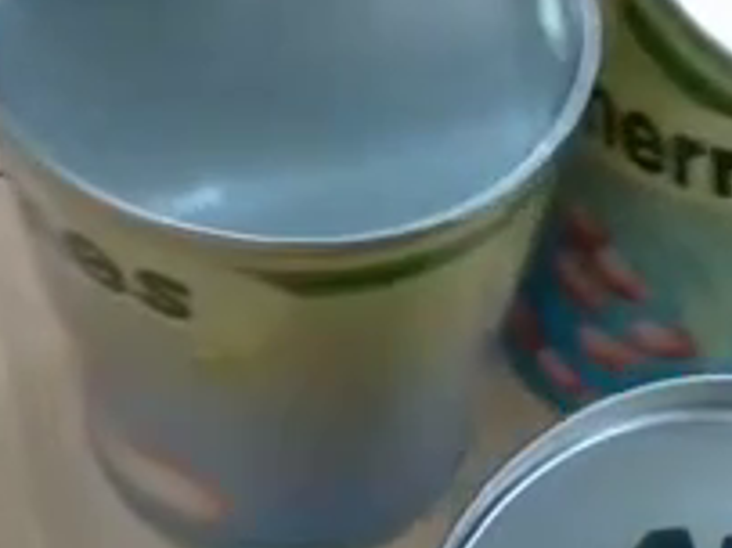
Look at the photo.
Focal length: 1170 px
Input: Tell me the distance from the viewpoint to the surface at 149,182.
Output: 4.9 inches.
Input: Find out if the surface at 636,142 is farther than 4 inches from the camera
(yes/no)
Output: Yes.
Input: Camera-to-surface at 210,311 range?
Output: 5.3 inches.
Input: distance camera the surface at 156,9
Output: 5.2 inches.
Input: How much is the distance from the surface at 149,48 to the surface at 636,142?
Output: 2.4 inches.
